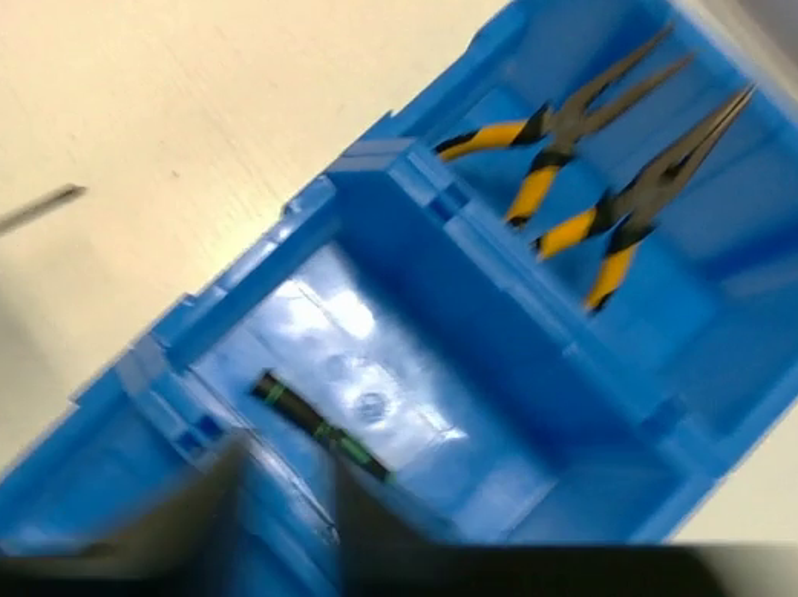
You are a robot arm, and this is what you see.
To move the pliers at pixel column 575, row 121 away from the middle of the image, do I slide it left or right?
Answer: right
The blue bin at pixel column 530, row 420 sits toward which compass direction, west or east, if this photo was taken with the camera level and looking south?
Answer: west
